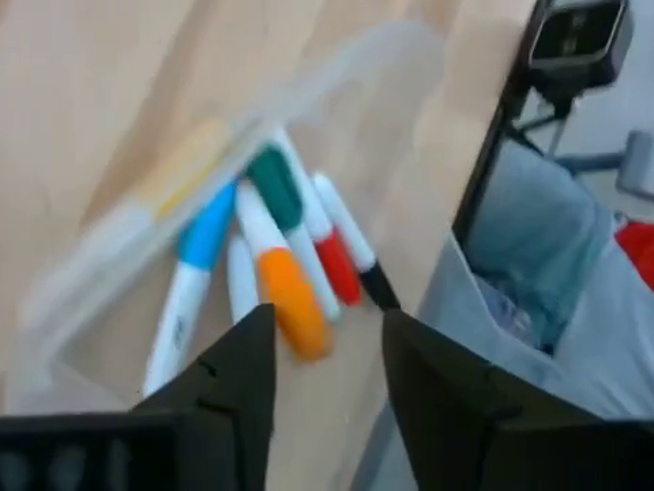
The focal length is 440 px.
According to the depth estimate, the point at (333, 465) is 230 mm from the camera.
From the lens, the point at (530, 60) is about 281 mm away.
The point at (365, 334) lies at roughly 233 mm from the camera.
